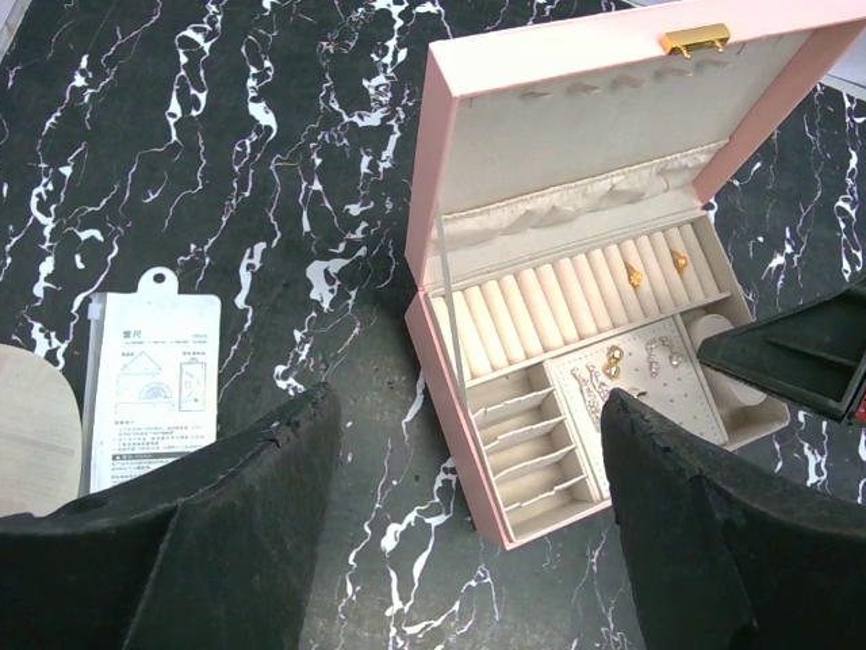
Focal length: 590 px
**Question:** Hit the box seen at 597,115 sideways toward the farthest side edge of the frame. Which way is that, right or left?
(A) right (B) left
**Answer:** B

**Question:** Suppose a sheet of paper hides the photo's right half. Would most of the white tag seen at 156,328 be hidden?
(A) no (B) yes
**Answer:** A

